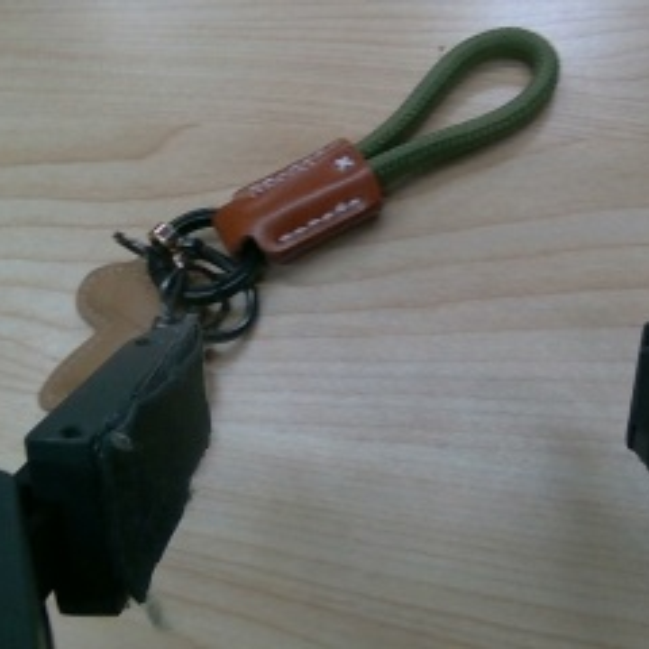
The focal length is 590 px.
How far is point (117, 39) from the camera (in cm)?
19.0
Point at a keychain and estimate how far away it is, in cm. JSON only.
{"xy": [296, 209], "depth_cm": 13.8}
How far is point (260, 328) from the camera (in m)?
0.140
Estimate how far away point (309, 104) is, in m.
0.169
